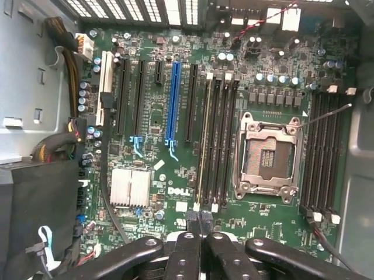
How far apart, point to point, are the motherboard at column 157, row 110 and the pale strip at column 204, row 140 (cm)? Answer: Approximately 7.1 centimetres.
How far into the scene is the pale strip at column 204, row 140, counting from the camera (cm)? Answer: Approximately 24.6 centimetres.
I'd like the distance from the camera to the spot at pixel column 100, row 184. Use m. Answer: Approximately 0.279 metres.
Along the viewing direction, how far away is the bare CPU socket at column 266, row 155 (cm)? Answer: Approximately 26.9 centimetres.
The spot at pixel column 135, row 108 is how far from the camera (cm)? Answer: Approximately 27.2 centimetres.
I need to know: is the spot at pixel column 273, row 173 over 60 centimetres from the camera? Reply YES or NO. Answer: NO.
